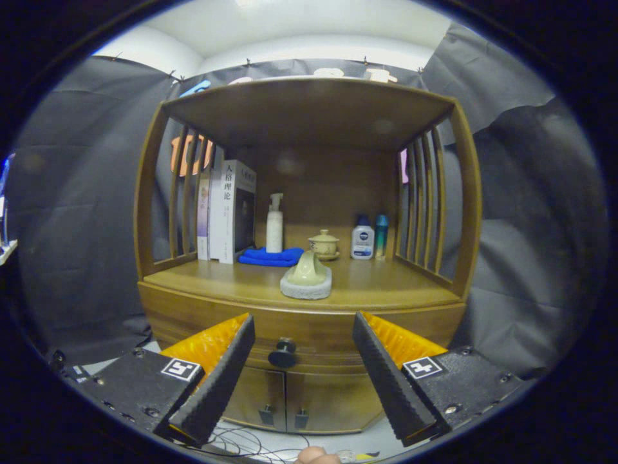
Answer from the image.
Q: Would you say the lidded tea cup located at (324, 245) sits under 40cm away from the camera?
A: no
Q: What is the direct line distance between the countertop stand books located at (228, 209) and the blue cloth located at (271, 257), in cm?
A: 15.8cm
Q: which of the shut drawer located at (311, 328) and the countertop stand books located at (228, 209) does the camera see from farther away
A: the countertop stand books
